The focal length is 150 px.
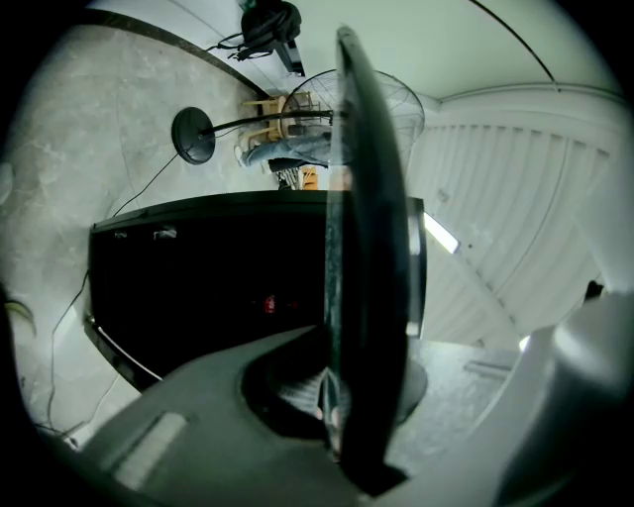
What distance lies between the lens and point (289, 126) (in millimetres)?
1476

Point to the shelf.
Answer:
[367,247]

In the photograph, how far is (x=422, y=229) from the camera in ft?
0.691

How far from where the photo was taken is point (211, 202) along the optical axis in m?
0.198

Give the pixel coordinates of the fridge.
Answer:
(208, 277)

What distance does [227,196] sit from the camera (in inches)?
7.81

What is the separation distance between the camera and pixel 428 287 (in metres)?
2.693
